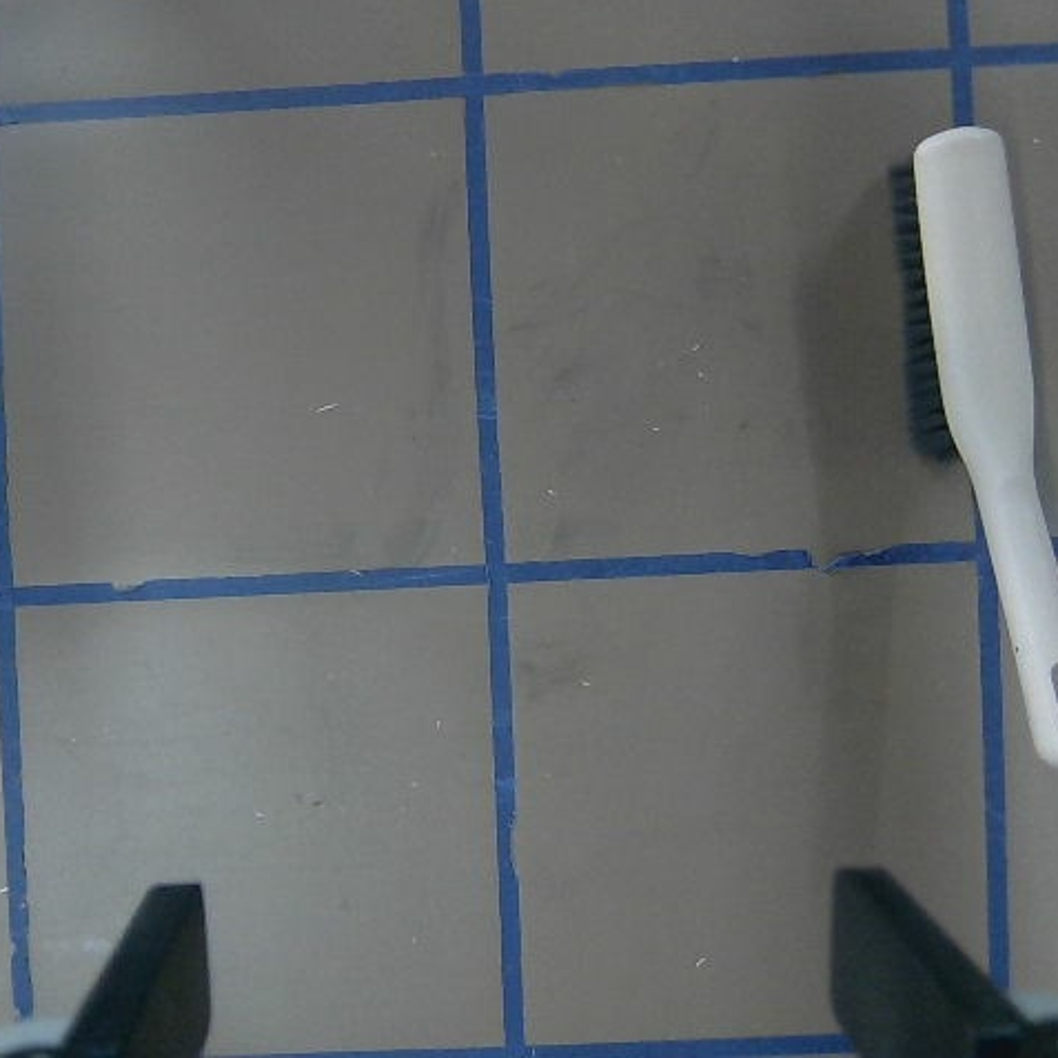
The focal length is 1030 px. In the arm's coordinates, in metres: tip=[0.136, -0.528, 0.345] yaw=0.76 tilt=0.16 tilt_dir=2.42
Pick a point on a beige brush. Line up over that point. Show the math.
Beige brush: pixel (999, 415)
Going straight down, the gripper lands at: (478, 684)
Gap right in the picture ~ 0.228 m
Gap up in the picture ~ 0.117 m
Picture right, in the arm's axes = (cos(yaw), sin(yaw)) = (cos(0.76), sin(0.76)) = (0.725, 0.689)
Picture up, in the arm's axes = (-sin(yaw), cos(yaw)) = (-0.689, 0.725)
Move = gap right * picture right + gap up * picture up = 0.228 * (0.725, 0.689) + 0.117 * (-0.689, 0.725) = (0.085, 0.242) m
New position = tip + move = (0.136, -0.528) + (0.085, 0.242) = (0.221, -0.286) m
Distance to move = sqrt(0.085**2 + 0.242**2) = 0.256 m
Lined up already (within 0.02 m)? 0.256 >= 0.02, so no
